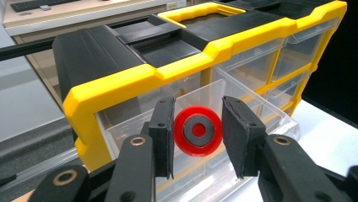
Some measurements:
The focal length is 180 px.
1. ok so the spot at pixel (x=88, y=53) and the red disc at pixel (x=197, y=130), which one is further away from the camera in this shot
the spot at pixel (x=88, y=53)
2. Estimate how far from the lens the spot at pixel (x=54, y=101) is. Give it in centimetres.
127.6 centimetres
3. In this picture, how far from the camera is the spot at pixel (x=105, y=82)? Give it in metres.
0.136 metres
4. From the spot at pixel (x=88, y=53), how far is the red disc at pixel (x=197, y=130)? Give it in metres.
0.141 metres
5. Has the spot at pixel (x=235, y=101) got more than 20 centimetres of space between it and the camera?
no
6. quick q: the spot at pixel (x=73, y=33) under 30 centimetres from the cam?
yes
